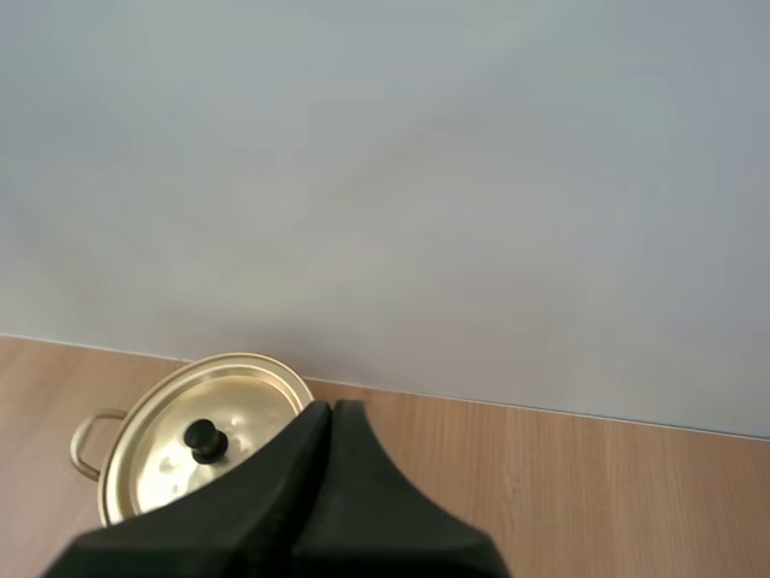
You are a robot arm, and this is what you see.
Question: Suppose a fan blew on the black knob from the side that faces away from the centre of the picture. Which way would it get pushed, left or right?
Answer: right

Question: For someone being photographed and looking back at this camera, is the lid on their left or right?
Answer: right

